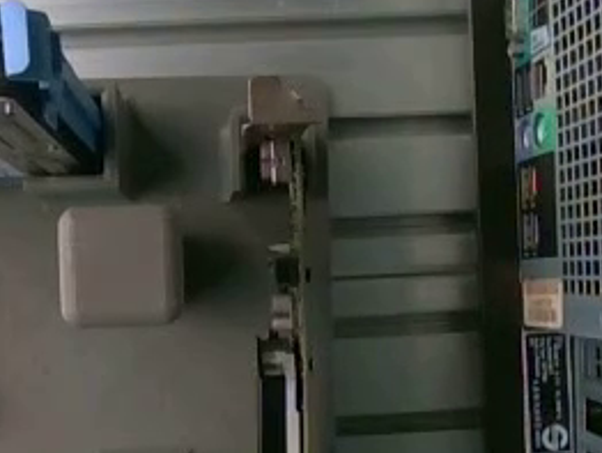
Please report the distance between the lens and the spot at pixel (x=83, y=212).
The spot at pixel (x=83, y=212) has a depth from the camera of 21.5 centimeters.
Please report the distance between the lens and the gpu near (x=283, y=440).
The gpu near (x=283, y=440) has a depth from the camera of 27.9 centimeters.
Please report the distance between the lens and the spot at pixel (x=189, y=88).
The spot at pixel (x=189, y=88) has a depth from the camera of 35.9 centimeters.
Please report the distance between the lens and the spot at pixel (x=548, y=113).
The spot at pixel (x=548, y=113) has a depth from the camera of 32.6 centimeters.
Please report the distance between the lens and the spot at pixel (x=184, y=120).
The spot at pixel (x=184, y=120) has a depth from the camera of 35.8 centimeters.
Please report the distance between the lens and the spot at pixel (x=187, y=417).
The spot at pixel (x=187, y=417) has a depth from the camera of 35.1 centimeters.
